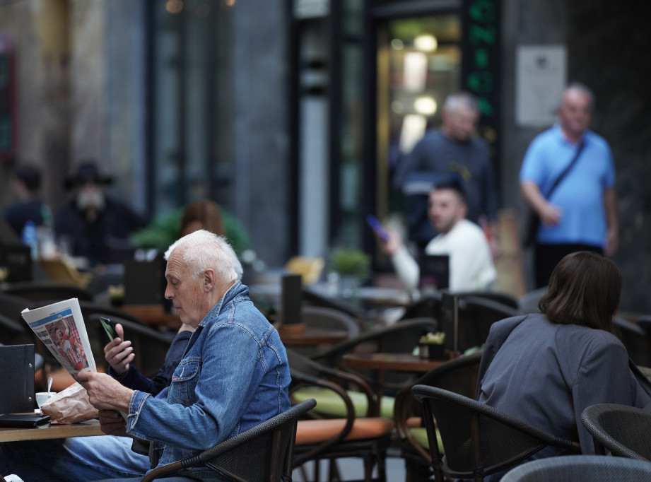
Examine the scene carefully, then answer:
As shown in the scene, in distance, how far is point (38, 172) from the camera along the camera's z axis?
2300 cm

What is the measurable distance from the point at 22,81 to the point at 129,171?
7478 millimetres

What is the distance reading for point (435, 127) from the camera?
2230 cm

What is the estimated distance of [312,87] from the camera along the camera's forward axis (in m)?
24.9

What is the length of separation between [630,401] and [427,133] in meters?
10.8

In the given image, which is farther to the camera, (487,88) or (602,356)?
(487,88)

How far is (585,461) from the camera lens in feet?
16.7

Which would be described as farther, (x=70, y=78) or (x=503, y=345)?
(x=70, y=78)

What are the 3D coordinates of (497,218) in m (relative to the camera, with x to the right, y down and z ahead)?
(1.41, -0.18, 17.75)

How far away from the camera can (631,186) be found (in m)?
18.4

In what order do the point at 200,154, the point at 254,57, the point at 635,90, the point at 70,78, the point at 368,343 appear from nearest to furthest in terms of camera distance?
the point at 368,343
the point at 635,90
the point at 254,57
the point at 200,154
the point at 70,78

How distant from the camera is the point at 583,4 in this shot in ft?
59.8

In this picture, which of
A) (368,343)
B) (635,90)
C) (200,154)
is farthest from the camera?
(200,154)

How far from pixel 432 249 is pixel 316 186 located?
1148 centimetres

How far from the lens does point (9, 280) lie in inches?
587

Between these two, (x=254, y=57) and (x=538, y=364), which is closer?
(x=538, y=364)

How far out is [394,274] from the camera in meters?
22.8

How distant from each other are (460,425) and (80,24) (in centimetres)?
2706

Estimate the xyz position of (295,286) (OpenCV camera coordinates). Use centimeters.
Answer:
(-16, 25, 1172)

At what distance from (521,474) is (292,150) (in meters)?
20.3

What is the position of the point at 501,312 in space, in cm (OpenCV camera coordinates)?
(95, 38, 1175)

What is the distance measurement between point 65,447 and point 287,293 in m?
4.16

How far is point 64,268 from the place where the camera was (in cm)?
1845
